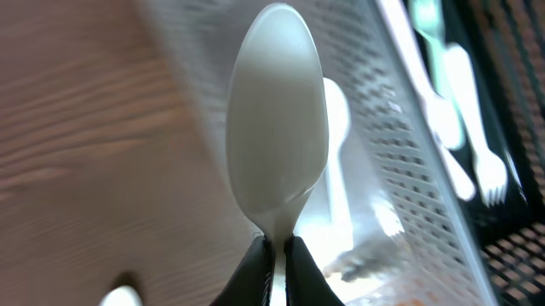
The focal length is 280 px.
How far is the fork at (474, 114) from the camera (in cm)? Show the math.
Actual size ~ 16.0 cm
Edge pixels: (454, 43), (499, 202)
Size in the image = sqrt((499 - 454)**2 + (202 - 43)**2) = 165 px
Depth = focal length * actual size / size in the image = 280 * 16.0 / 165 = 27.2 cm
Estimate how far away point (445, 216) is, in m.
0.186
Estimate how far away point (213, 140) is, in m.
0.263
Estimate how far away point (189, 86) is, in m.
0.258
